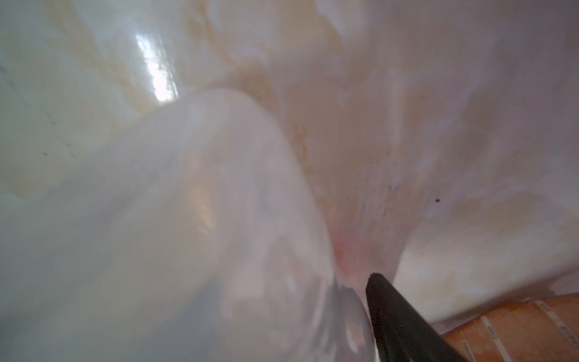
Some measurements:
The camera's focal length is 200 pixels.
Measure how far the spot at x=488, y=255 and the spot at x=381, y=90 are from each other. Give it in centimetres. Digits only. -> 11.8
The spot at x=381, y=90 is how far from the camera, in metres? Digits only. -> 0.066
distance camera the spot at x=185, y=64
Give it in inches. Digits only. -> 2.4
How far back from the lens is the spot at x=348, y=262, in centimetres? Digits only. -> 11.2
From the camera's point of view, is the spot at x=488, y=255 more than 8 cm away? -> yes
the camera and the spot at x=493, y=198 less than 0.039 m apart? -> no
